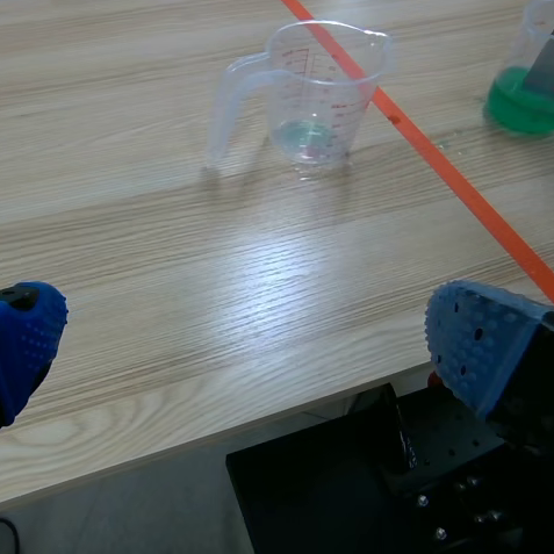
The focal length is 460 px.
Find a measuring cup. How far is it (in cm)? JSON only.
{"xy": [321, 90], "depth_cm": 32.3}
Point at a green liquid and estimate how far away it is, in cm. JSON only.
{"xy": [525, 112], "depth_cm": 40.6}
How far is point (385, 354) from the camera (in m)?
0.294
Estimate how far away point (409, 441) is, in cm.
45.4
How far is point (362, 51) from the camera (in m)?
0.360
